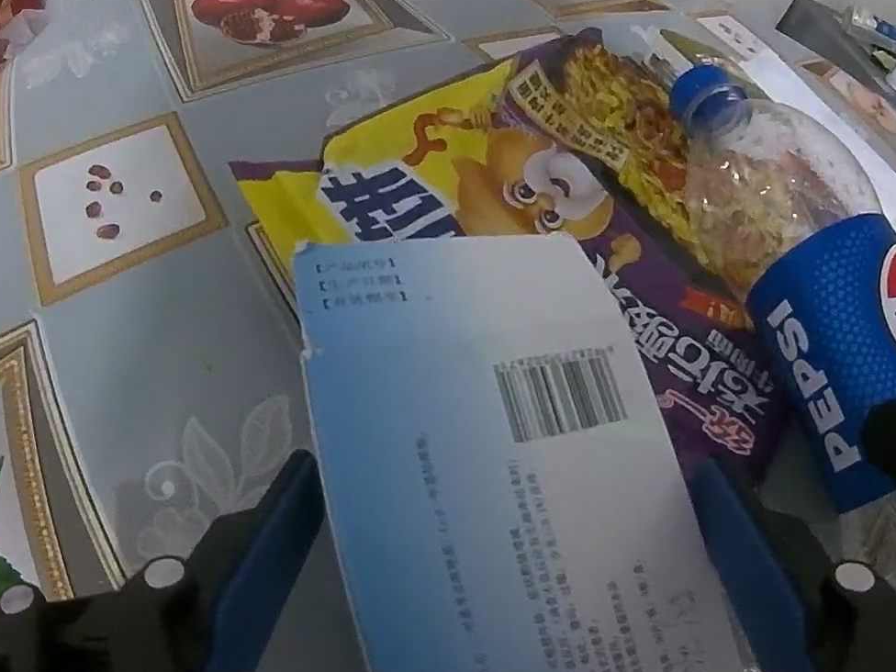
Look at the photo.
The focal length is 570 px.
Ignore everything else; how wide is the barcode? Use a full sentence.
Edge to edge, the barcode spans 1.7cm.
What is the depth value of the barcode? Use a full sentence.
From the lens, the barcode is about 11.0cm away.
